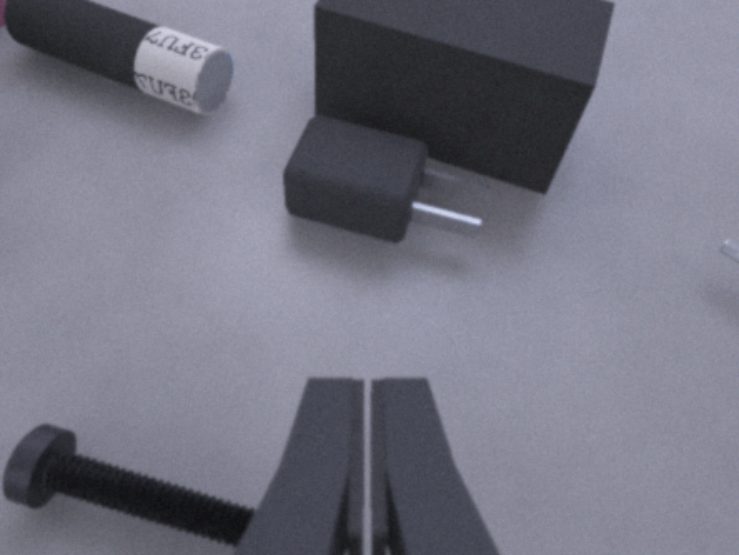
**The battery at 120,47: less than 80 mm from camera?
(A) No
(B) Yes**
(A) No

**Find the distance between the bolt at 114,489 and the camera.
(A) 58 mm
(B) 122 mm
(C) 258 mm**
(B) 122 mm

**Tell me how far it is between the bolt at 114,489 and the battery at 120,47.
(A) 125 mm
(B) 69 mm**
(A) 125 mm

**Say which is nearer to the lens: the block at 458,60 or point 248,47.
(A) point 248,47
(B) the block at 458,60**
(B) the block at 458,60

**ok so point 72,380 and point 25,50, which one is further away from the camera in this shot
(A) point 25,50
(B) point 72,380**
(A) point 25,50

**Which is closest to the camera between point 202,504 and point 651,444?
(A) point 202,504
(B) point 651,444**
(A) point 202,504

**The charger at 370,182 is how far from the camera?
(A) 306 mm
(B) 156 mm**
(B) 156 mm

